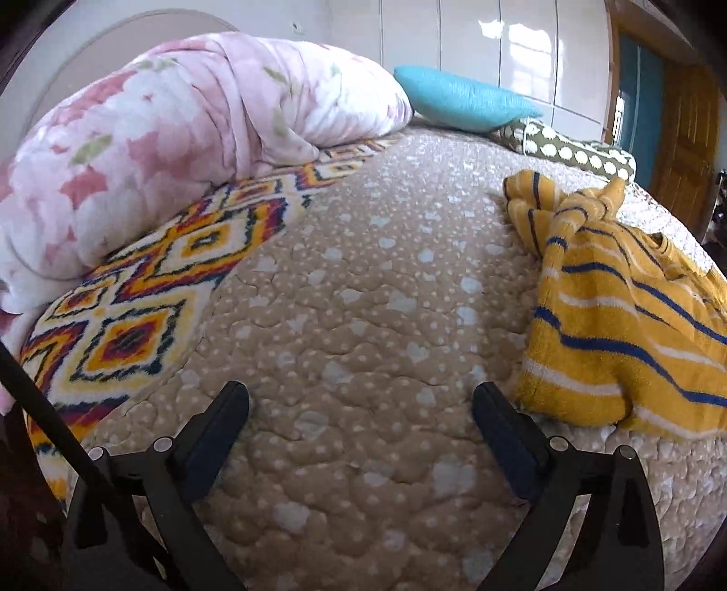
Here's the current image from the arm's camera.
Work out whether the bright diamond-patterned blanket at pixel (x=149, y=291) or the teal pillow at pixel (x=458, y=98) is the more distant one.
the teal pillow
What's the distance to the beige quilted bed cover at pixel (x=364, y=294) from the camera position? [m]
0.156 metres
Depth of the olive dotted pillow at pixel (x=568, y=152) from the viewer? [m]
0.477 metres
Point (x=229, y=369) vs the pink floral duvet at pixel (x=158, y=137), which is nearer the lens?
point (x=229, y=369)
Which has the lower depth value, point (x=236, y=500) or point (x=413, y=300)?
point (x=236, y=500)
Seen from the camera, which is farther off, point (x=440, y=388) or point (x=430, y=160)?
point (x=430, y=160)
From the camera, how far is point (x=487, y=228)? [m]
0.218 metres
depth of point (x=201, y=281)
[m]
0.181 metres
